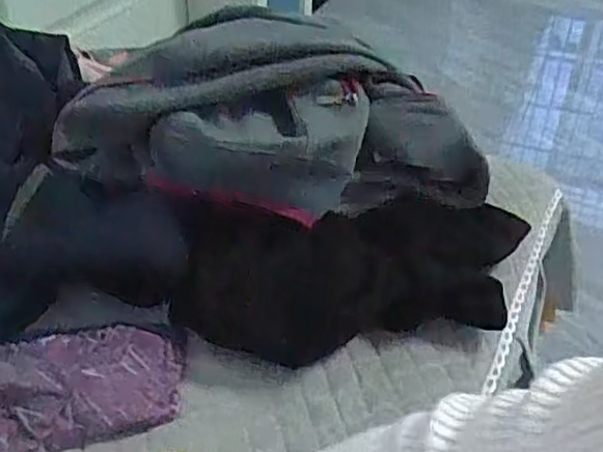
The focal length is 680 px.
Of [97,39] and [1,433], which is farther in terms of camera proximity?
[97,39]

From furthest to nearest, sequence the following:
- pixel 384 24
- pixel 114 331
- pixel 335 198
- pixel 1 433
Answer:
1. pixel 384 24
2. pixel 335 198
3. pixel 114 331
4. pixel 1 433

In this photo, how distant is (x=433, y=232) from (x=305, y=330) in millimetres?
156

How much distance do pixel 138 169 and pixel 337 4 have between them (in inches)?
70.96

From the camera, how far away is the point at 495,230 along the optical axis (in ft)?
2.175

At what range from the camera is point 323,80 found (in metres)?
0.613

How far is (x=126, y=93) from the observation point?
0.603 m

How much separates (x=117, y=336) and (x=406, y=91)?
13.26 inches

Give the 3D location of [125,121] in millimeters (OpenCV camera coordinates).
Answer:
(-157, -93, 601)

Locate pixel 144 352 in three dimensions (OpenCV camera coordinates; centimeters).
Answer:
(-12.7, 10.3, 55.0)

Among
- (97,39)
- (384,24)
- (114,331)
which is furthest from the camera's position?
(97,39)

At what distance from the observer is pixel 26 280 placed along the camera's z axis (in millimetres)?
570

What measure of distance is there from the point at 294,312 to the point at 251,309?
0.036 m

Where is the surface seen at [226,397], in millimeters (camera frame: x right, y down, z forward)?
(-59, 135, 537)

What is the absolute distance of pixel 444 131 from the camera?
628 millimetres

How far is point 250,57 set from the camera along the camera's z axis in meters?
0.608

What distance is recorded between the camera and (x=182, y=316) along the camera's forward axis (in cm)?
58.5

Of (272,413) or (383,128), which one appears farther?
(383,128)

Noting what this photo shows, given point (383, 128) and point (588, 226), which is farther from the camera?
point (588, 226)

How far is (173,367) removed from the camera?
1.793ft

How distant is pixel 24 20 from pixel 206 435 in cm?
212.7

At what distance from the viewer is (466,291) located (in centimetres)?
56.8

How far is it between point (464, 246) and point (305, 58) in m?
0.228
